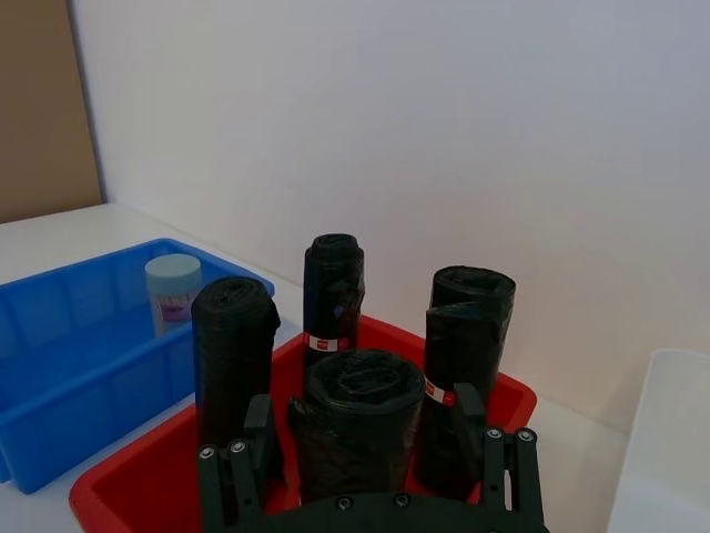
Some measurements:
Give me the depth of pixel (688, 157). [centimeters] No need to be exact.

Roughly 29 cm from the viewpoint.

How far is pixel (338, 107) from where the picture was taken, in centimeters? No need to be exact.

Roughly 44 cm from the viewpoint.

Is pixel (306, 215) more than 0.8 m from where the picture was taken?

no

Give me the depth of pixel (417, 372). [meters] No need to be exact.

Roughly 0.17 m.

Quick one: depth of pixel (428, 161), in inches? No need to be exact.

About 16 in.

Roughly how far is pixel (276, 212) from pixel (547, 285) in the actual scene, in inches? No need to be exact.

Around 13 in.

